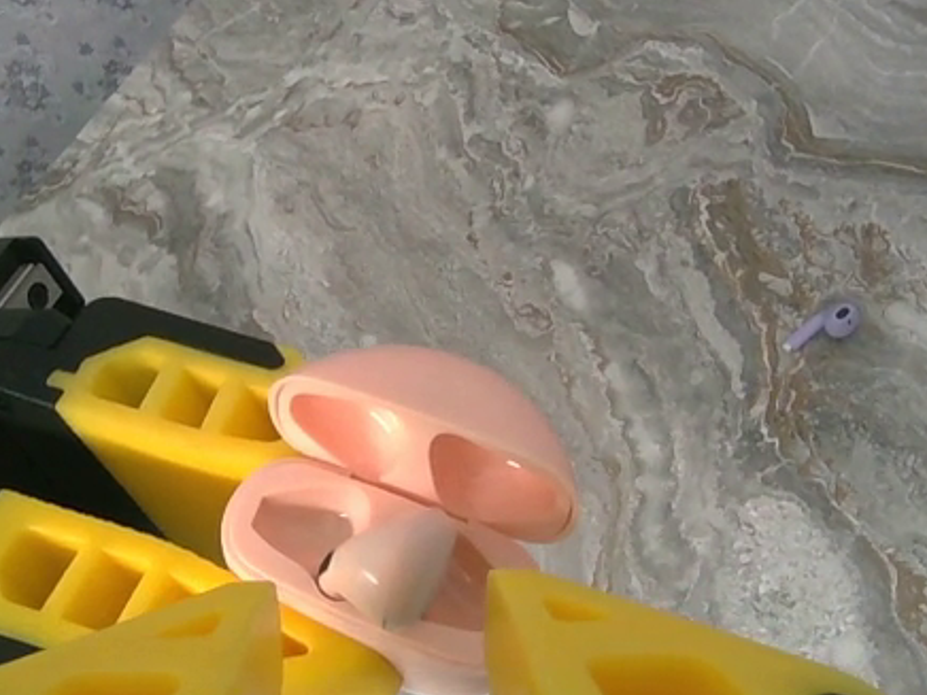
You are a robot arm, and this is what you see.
Input: As the camera sees it, on which side, left or right, is the lilac earbud located at (834, 319) free to be touched without a sideways swipe also catching the pale pink earbud located at (385, 568)?
(1) left
(2) right
Output: (2)
Input: If the pale pink earbud located at (385, 568) is towed to the right on screen, is it being pulled toward the lilac earbud located at (834, 319)?
(1) yes
(2) no
Output: (1)
Input: If you ran a tape measure from the lens to each object, which of the pale pink earbud located at (385, 568) or the lilac earbud located at (834, 319) would give the larger reading?
(1) the lilac earbud
(2) the pale pink earbud
Output: (1)
Input: Reading the photo as a north-up map, which of the lilac earbud located at (834, 319) or the pale pink earbud located at (385, 568) would you reach first when walking in from its southern edge?
(1) the lilac earbud
(2) the pale pink earbud
Output: (2)
Input: Using the usual image convention with the origin at the top-left corner, which has a greater row index: the pale pink earbud located at (385, 568) or the lilac earbud located at (834, 319)?
(1) the pale pink earbud
(2) the lilac earbud
Output: (1)
